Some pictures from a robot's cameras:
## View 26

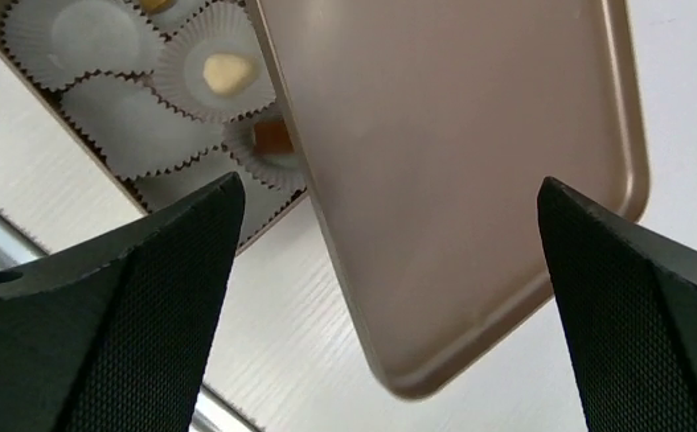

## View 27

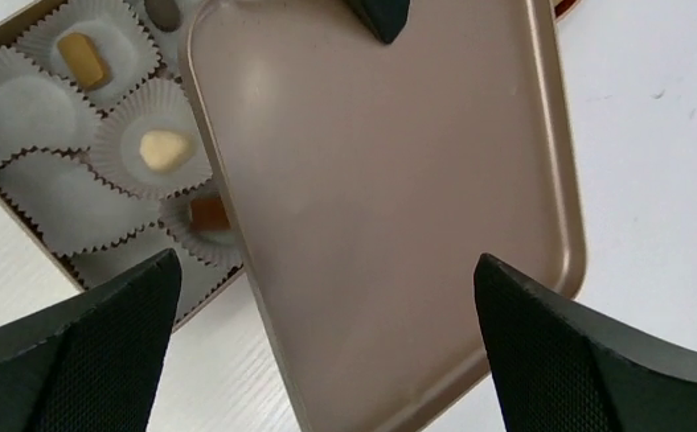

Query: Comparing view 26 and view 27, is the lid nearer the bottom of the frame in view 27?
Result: yes
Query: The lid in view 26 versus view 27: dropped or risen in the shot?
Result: risen
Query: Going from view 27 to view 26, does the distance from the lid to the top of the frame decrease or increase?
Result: decrease
